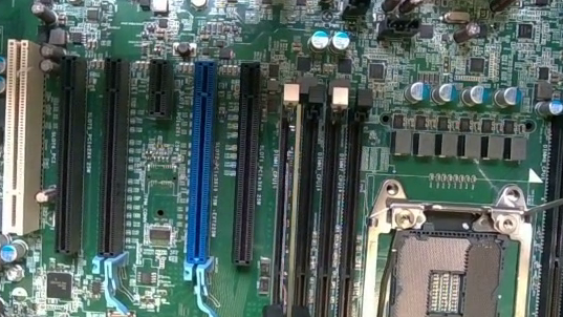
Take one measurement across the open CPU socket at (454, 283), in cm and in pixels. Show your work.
Actual size ≈ 7.9 cm
Edge pixels: (362, 280), (530, 287)
Apparent size = √((530 − 362)² + (287 − 280)²) = 168 px
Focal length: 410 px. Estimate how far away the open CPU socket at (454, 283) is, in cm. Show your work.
Depth = focal length × actual size ÷ apparent size = 410 × 7.9 ÷ 168 = 19.3 cm
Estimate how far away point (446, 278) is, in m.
0.19
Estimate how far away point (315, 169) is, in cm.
19.1
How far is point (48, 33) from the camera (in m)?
0.19
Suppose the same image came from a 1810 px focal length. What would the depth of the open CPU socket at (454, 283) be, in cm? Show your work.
Depth = focal length × actual size ÷ apparent size = 1810 × 7.9 ÷ 168 = 85.1 cm
